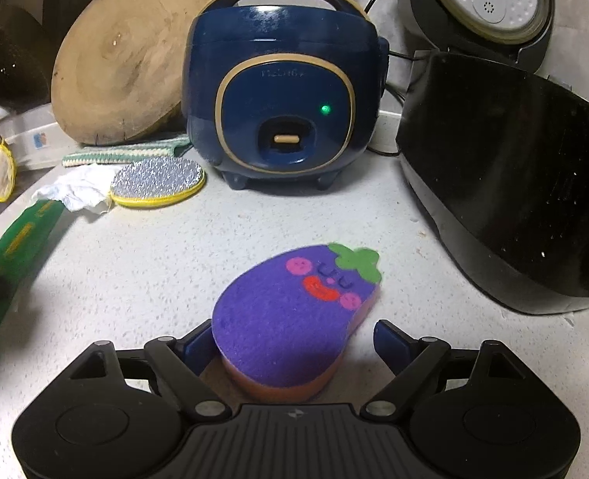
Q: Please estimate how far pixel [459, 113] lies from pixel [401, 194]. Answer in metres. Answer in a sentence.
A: The direct distance between pixel [459, 113] and pixel [401, 194] works out to 0.136 m.
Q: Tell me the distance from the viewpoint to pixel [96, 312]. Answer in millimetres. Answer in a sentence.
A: Pixel [96, 312] is at a depth of 157 mm.
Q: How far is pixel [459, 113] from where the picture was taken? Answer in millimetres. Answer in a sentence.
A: The estimated depth of pixel [459, 113] from the camera is 189 mm.
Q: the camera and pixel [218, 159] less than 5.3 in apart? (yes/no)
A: no
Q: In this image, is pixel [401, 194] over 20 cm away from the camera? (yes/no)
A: yes
